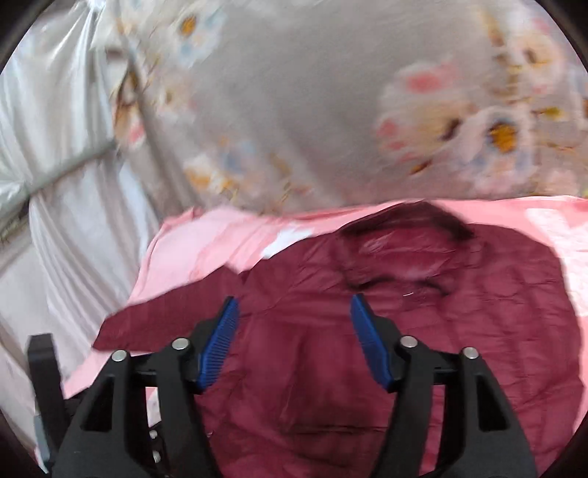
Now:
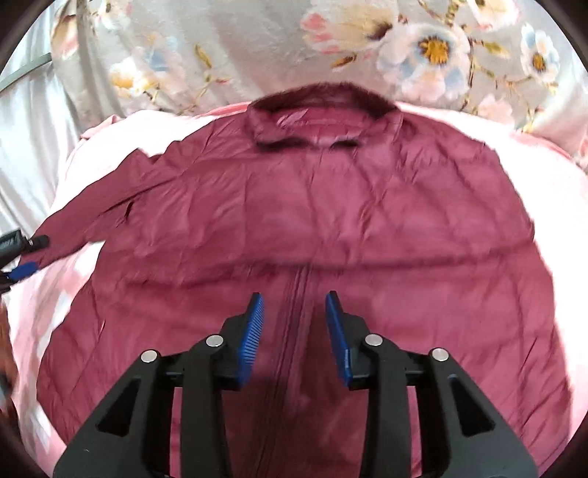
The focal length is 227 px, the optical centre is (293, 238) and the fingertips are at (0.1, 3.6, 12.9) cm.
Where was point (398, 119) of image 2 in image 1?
[479, 246]
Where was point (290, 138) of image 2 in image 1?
[378, 274]
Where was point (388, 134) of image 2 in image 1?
[470, 267]
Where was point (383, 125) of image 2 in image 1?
[465, 256]
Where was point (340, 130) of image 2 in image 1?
[424, 259]
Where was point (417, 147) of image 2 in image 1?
[496, 275]
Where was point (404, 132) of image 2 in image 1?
[483, 256]
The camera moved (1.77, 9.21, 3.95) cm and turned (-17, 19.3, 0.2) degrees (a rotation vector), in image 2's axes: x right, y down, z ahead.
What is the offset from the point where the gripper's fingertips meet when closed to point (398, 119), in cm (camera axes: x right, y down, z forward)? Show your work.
Same point in image 1: (479, 246)
Lens distortion: too large to triangulate
Depth by eye ~ 24.6 cm
Right of the camera ~ 13.9 cm
Down from the camera ~ -15.6 cm
Offset = (right, down, depth) - fingertips = (13.9, -15.6, 24.6) - (0.1, 3.6, 12.9) = (13.8, -19.2, 11.7) cm
Is that point where the fingertips would close? no
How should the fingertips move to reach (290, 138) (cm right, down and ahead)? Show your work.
Same point in image 1: (378, 274)
Lens distortion: too large to triangulate
Depth by eye ~ 28.2 cm
Right of the camera ~ -0.4 cm
Down from the camera ~ -13.4 cm
Offset = (right, down, depth) - fingertips = (-0.4, -13.4, 28.2) - (0.1, 3.6, 12.9) = (-0.5, -17.0, 15.3) cm
Is that point where the fingertips would close? no
